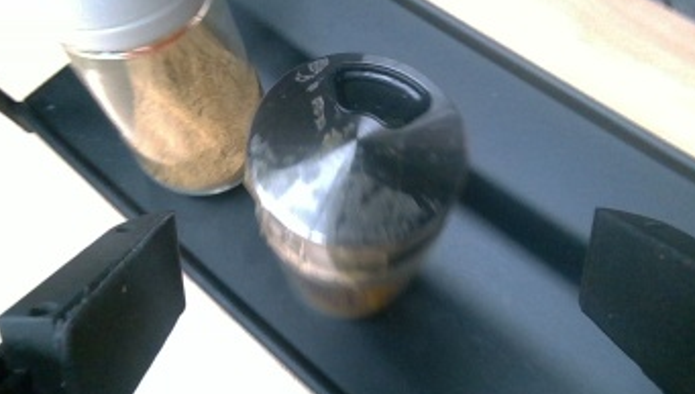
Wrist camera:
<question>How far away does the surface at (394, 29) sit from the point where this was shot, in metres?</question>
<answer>It's 0.287 m away.</answer>
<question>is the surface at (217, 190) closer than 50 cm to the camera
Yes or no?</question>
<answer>Yes</answer>
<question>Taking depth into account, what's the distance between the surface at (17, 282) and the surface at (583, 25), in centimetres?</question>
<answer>36.6 cm or so.</answer>
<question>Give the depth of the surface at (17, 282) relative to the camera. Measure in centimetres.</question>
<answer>About 22.3 cm.</answer>
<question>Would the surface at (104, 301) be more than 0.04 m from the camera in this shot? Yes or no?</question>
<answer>Yes</answer>
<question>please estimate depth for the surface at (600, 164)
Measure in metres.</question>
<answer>Looks like 0.252 m.</answer>
